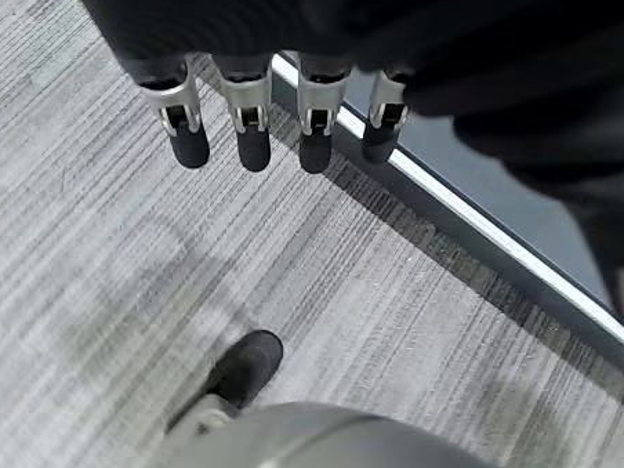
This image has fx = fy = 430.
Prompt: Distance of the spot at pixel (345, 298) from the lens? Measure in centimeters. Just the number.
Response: 63

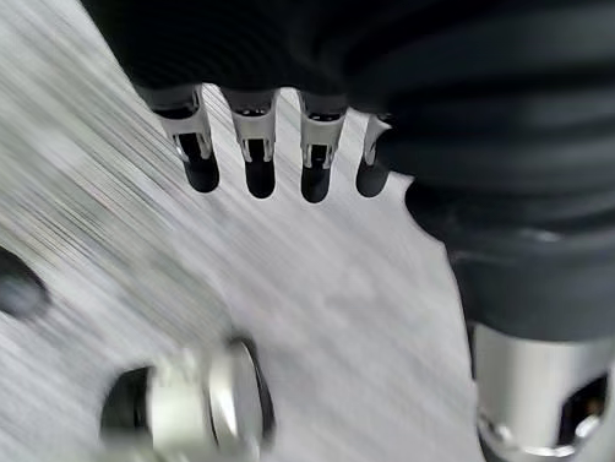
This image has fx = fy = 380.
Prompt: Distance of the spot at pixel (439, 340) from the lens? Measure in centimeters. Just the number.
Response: 64

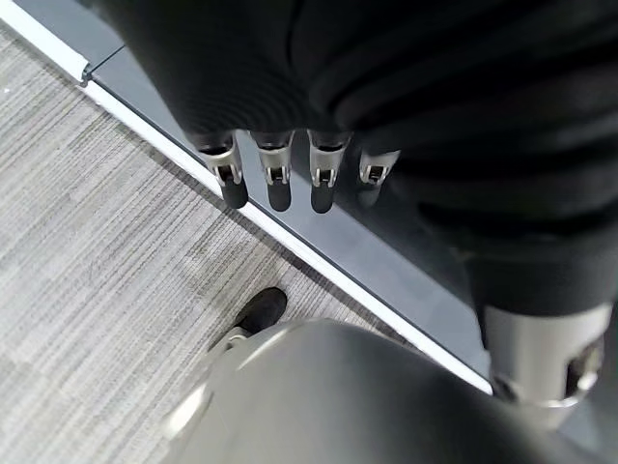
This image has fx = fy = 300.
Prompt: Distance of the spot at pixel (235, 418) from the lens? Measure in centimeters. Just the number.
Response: 14

